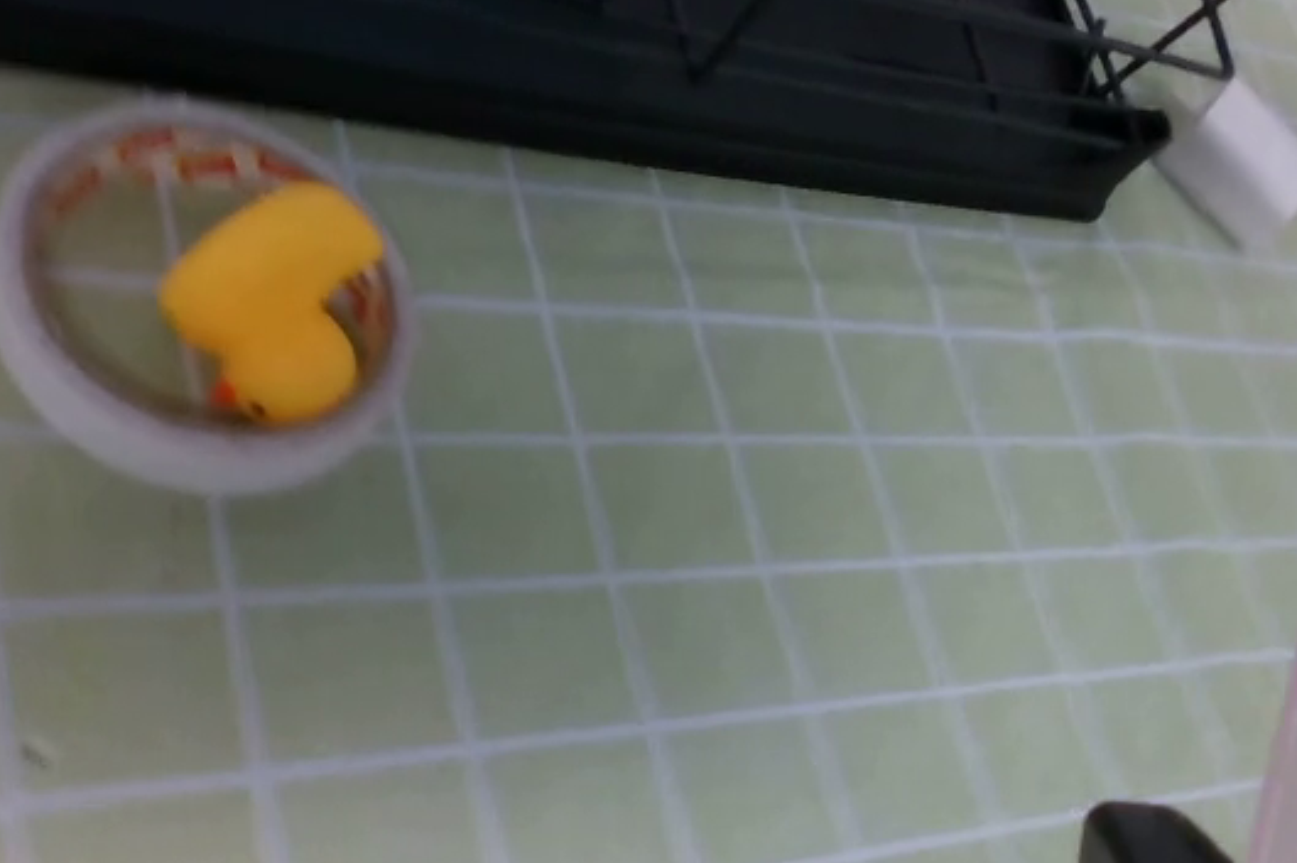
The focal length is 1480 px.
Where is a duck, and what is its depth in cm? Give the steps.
Pixel: (268, 297)
Edges: (227, 216), (354, 384)
Size in pixels = sqrt((354 - 227)^2 + (384 - 216)^2) = 211 px
Physical size ≈ 4.6 cm
Depth = focal length * physical size / size in pixels = 1480 * 4.6 / 211 = 32.3 cm
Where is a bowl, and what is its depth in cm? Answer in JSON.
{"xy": [60, 383], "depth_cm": 31.6}
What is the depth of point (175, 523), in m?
0.331
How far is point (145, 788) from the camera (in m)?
0.304
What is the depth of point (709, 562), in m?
0.395
